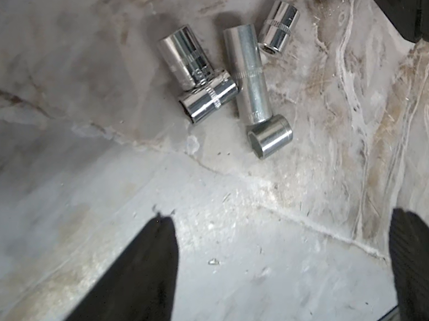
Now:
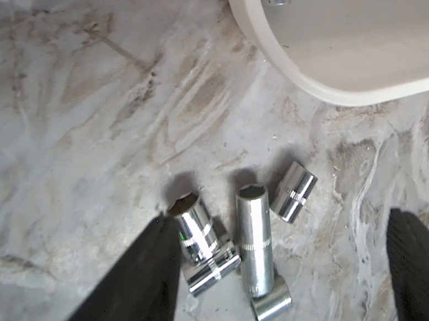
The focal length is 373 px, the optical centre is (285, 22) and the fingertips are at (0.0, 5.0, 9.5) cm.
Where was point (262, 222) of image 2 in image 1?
[251, 51]
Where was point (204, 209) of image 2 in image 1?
[194, 35]
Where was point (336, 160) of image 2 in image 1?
[315, 10]
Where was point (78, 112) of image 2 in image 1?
out of view
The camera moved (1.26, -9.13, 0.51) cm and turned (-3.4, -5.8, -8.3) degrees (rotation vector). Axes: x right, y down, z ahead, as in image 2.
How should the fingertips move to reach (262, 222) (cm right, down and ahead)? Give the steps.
Same point in image 1: (251, 51)
Lens distortion: small
Corrected for the turn = (251, 51) rotated by (3.4, 5.8, 8.3) degrees = (287, 26)
Disparity in y = 26 - 222 = -196 px
Pixels from centre = 26 - 22 = 4 px
Depth = (focal length · move down - pixels from centre · move ahead) / disparity = (373 · (-9.13) - 4 · 0.51) / (-196) = (-3405.49 - 2.04) / (-196) = -3407.53 / (-196) = 17.4 cm
Right of the camera ≈ -1.1 cm
Down from the camera ≈ 8.8 cm
Offset = (right, down, depth) - fingertips = (-1.1, 8.8, 17.4) - (0.0, 5.0, 9.5) = (-1.1, 3.8, 7.9) cm
Would the fingertips close on that exact spot? no
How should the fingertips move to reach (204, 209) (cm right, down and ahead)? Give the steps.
Same point in image 1: (194, 35)
Lens distortion: small
Corrected for the turn = (194, 35) rotated by (3.4, 5.8, 8.3) degrees = (234, 3)
Disparity in y = 3 - 209 = -206 px
Pixels from centre = 3 - 22 = -19 px
Depth = (focal length · move down - pixels from centre · move ahead) / disparity = (373 · (-9.13) - (-19) · 0.51) / (-206) = (-3405.49 - (-9.69)) / (-206) = -3395.8 / (-206) = 16.5 cm
Right of the camera ≈ -3.5 cm
Down from the camera ≈ 7.8 cm
Offset = (right, down, depth) - fingertips = (-3.5, 7.8, 16.5) - (0.0, 5.0, 9.5) = (-3.5, 2.8, 7.0) cm
Would the fingertips close on that exact spot? no
